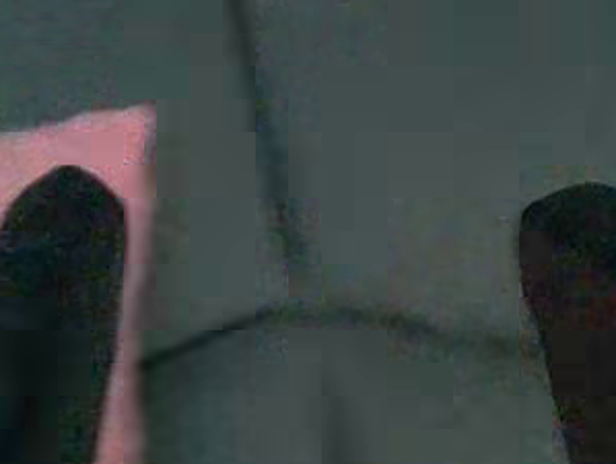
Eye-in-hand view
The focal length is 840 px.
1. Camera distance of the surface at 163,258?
34.1 cm
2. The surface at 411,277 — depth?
34.7 cm
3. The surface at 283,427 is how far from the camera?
30.9 cm
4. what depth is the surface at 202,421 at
30.8 cm
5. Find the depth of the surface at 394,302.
34.3 cm
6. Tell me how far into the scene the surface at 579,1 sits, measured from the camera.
43.0 cm
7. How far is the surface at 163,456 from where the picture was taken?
30.0 cm
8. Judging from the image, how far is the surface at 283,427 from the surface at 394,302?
7.0 cm
